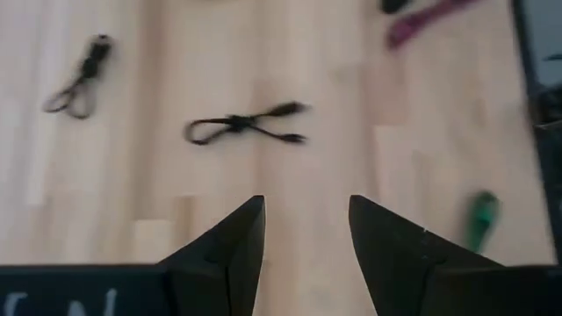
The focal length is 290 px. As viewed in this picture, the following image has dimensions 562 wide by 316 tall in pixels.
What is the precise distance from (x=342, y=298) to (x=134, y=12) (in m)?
0.415

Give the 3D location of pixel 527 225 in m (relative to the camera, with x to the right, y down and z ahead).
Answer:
(0.281, 0.074, 0.324)

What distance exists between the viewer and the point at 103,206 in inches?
12.05

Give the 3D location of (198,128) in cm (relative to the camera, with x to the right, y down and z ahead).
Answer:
(-9.8, -3.7, 32.6)

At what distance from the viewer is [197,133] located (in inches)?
12.78

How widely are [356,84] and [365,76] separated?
16 mm

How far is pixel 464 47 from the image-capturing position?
14.15 inches

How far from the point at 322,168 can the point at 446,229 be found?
0.156 m

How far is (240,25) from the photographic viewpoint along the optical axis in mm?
351

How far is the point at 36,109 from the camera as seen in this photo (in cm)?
32.2

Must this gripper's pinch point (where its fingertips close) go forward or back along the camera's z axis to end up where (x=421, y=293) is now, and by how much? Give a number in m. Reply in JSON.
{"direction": "back", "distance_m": 0.048}

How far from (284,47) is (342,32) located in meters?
0.077

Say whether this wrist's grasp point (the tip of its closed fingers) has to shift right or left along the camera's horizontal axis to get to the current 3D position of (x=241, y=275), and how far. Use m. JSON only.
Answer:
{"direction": "left", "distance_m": 0.020}

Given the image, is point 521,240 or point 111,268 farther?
point 521,240

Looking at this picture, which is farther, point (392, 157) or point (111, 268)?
point (392, 157)

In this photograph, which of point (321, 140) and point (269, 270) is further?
point (321, 140)

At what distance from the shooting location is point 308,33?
0.353m

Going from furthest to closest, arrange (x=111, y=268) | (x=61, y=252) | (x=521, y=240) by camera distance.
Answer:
(x=521, y=240) > (x=61, y=252) > (x=111, y=268)

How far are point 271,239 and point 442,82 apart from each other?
0.281m

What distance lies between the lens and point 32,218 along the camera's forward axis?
11.85 inches

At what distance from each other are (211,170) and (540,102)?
0.392 m

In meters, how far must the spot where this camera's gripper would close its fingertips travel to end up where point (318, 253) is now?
0.216

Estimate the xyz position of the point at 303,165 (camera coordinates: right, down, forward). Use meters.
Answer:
(0.023, 0.005, 0.324)

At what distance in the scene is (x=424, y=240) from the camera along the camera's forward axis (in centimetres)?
6.9

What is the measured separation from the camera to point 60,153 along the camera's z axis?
0.314 meters

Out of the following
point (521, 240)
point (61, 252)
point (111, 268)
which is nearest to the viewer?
point (111, 268)

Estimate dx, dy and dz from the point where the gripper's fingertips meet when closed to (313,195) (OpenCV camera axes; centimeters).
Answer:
(2.3, 2.0, 20.9)
